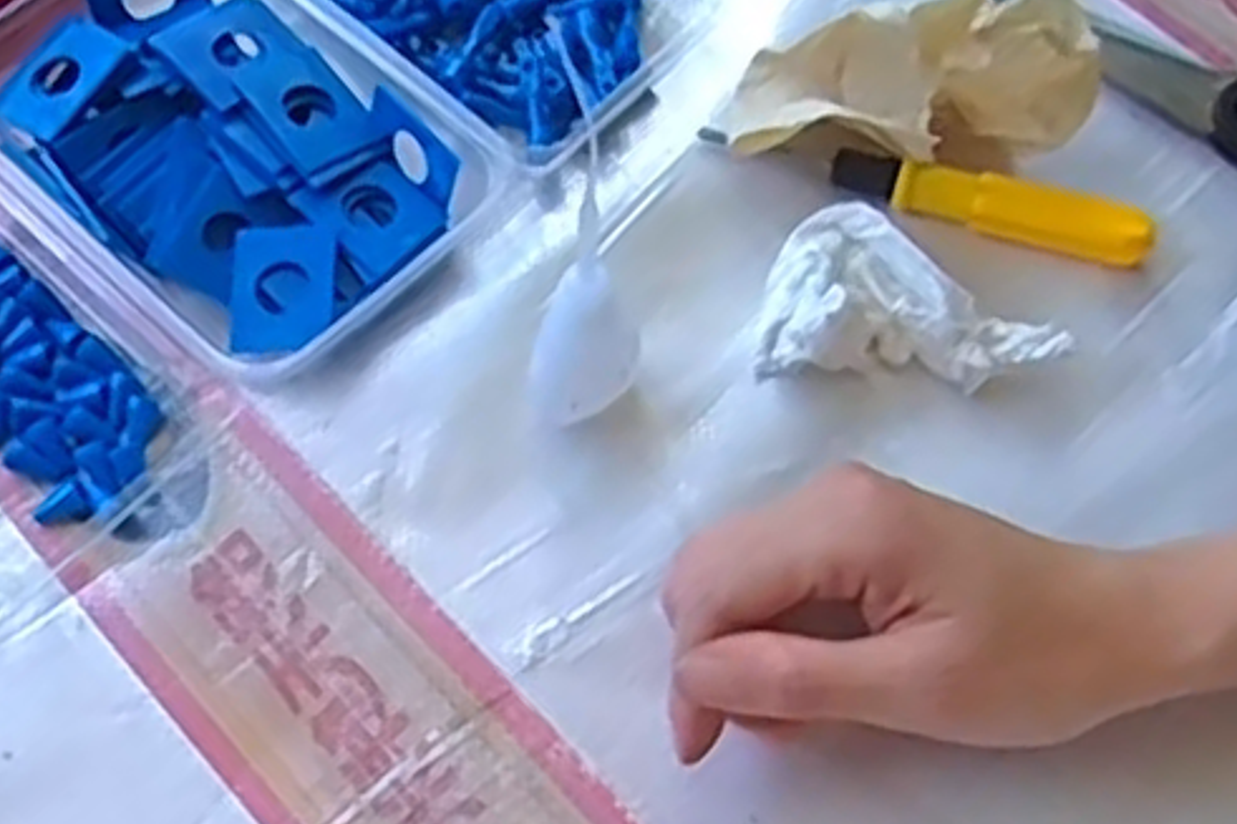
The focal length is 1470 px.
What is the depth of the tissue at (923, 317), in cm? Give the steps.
Edge pixels: (759, 313), (1071, 340)
Actual span across the line of sight ≈ 9.5 cm
Span in the image = √((1071 − 759)² + (340 − 313)²) = 313 px
Distance from the camera = focal length × actual span ÷ span in the image = 1470 × 9.5 ÷ 313 = 44.6 cm
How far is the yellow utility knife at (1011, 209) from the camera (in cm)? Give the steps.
Edge pixels: (831, 163), (1153, 244)
Actual span across the line of sight ≈ 10.5 cm
Span in the image = √((1153 − 831)² + (244 − 163)²) = 332 px
Distance from the camera = focal length × actual span ÷ span in the image = 1470 × 10.5 ÷ 332 = 46.5 cm
